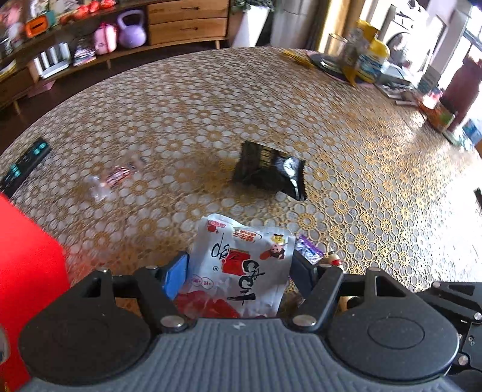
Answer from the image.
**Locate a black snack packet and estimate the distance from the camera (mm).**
column 271, row 172, 208 mm

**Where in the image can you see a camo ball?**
no camo ball in view

